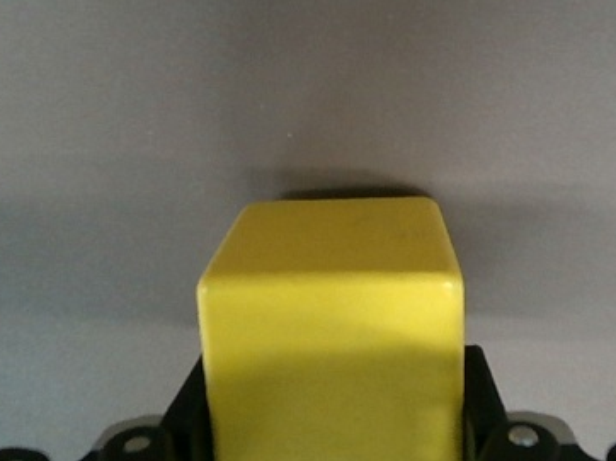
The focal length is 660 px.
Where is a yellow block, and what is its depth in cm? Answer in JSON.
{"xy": [332, 296], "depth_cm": 12.4}
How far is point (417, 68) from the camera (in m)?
0.155
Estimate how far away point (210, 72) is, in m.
0.159
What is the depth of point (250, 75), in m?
0.158
